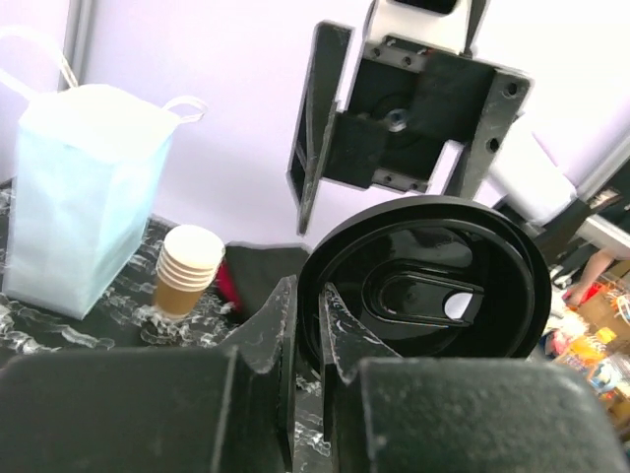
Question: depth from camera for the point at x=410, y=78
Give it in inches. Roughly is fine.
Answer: About 10 in

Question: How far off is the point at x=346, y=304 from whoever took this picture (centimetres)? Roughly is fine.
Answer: About 11 cm

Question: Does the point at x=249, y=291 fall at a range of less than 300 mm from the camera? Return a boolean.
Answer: False

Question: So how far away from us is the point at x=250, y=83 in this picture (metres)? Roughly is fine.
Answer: About 0.75 m

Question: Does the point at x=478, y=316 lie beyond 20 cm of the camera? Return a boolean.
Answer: False

